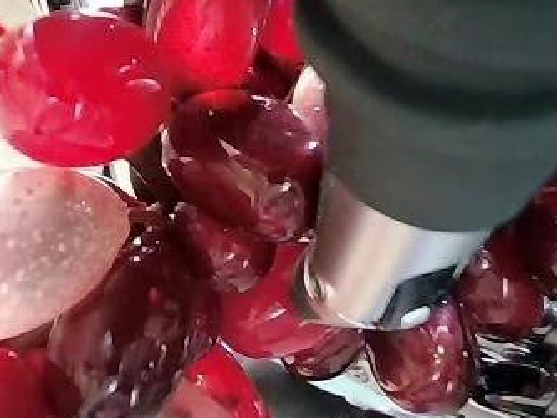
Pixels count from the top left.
Prompt: Hey, which is nearer the camera, the point at (158, 403) or the point at (412, 176)?
Response: the point at (412, 176)

Prompt: Along the viewing direction, how far away is the point at (321, 377)?
Response: 123 mm

Prompt: how far is it the point at (472, 231) to the point at (321, 377)
Response: 61 mm

Prompt: If I'm looking through this camera, how far away is the point at (357, 223)?
Response: 77 mm

Prompt: The point at (158, 403) from the point at (442, 173), distance?
Response: 62 mm

Prompt: Distance from the point at (240, 178) to the point at (412, 176)?
Response: 28 mm

